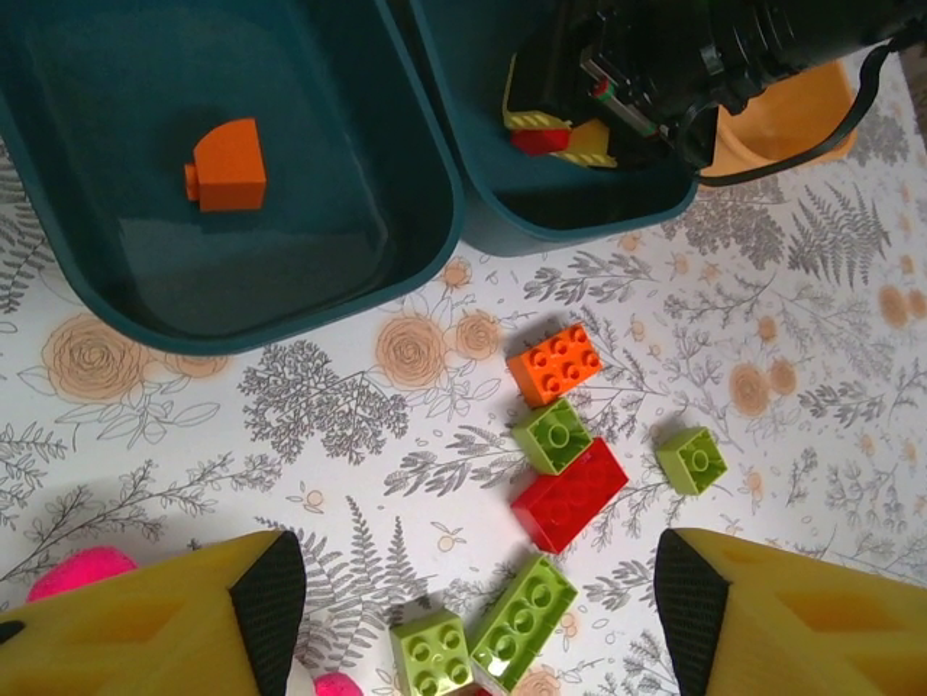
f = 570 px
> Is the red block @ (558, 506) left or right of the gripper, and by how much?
1.8 in right, approximately.
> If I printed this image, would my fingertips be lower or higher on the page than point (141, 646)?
In the image, the fingertips appear higher than point (141, 646).
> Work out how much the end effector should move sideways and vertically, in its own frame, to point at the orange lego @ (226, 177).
Move the gripper 4.4 in left and 1.2 in up.
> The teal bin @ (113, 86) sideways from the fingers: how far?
6.8 in left, more or less.
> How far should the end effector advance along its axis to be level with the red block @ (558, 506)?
I'd say 6.6 in.
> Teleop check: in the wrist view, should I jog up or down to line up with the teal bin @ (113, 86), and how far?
Looks like 2.7 in up.
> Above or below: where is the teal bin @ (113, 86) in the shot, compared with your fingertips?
The teal bin @ (113, 86) appears above the fingertips in the shot.
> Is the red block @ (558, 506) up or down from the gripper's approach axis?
For pointing at the red block @ (558, 506), the required vertical shift in the tool frame is down.
